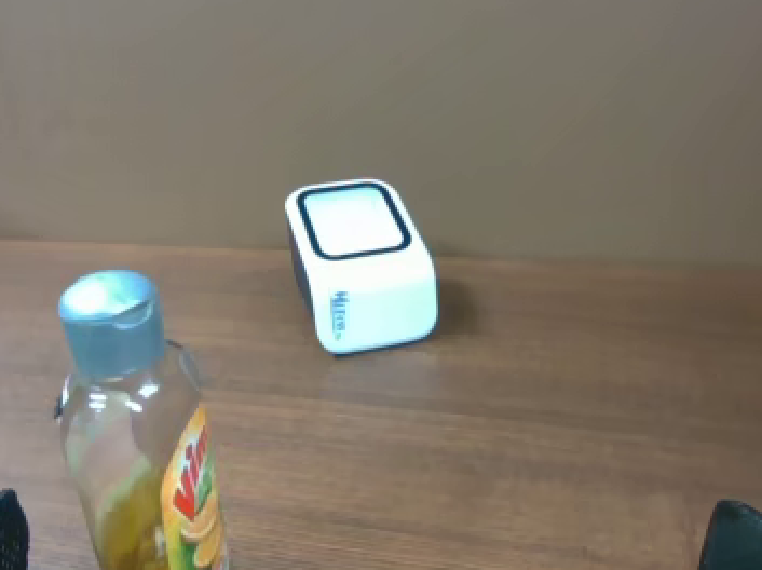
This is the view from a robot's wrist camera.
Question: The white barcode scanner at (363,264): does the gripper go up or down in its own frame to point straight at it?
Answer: down

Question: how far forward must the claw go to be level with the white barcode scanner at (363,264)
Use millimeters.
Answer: 371

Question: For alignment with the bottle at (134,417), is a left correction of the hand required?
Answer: Yes

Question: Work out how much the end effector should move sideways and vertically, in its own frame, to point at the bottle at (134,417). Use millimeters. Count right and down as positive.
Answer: [-75, 64]

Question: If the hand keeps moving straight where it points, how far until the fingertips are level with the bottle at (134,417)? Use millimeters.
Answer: 115

